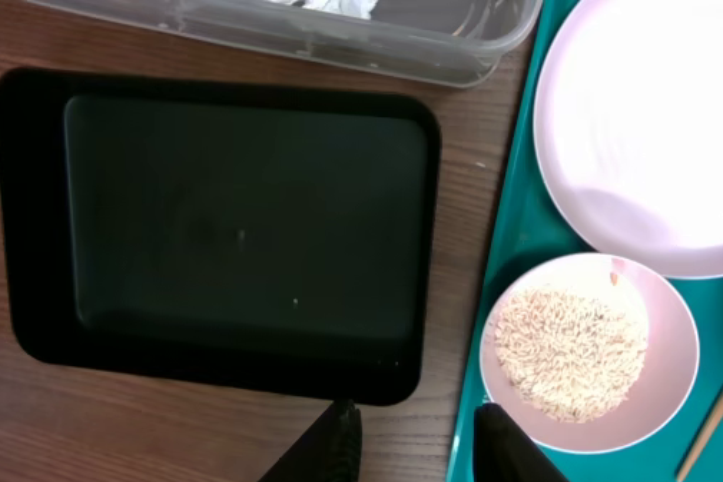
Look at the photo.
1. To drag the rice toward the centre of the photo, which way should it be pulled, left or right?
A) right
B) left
B
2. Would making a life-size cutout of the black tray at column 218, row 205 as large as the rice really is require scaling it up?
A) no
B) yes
A
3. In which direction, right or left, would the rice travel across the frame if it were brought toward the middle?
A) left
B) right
A
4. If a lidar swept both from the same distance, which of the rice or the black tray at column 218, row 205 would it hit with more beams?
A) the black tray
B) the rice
A
